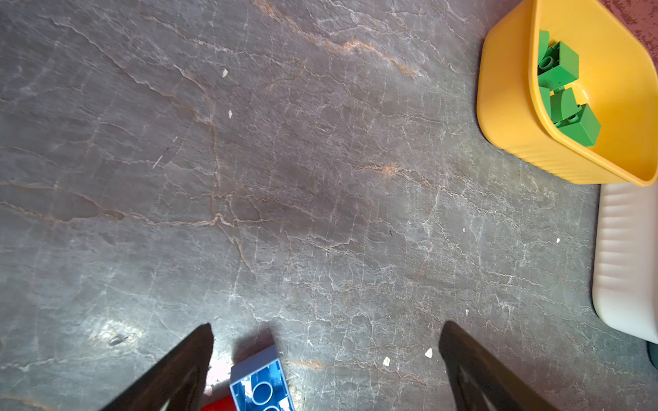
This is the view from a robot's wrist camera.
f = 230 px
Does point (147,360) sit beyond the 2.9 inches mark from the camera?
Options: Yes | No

Yes

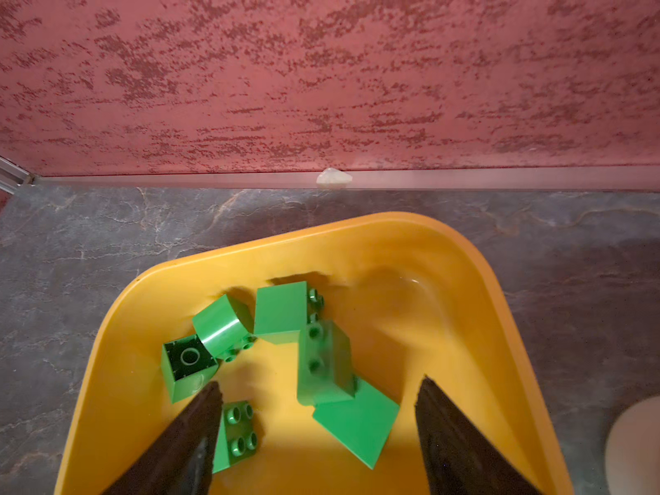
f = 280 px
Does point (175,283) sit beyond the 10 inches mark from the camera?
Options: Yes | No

No

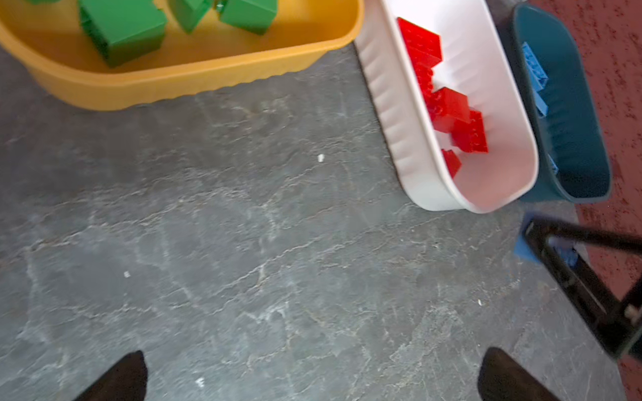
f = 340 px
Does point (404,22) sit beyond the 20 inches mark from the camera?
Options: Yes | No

No

